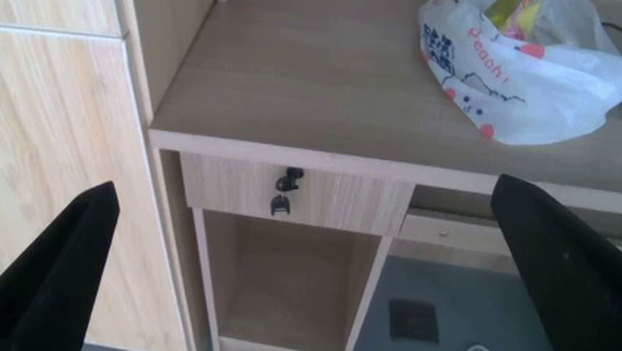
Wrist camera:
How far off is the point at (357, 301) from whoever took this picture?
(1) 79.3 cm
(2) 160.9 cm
(1) 79.3 cm
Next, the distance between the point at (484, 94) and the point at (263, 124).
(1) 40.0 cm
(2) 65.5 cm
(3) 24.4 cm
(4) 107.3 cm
(3) 24.4 cm
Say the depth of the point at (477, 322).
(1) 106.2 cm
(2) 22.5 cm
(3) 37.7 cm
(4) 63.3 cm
(1) 106.2 cm
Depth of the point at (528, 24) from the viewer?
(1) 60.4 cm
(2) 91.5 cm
(1) 60.4 cm
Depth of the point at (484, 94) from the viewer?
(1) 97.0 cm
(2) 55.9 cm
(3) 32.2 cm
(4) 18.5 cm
(2) 55.9 cm
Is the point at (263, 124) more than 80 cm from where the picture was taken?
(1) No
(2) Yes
(1) No
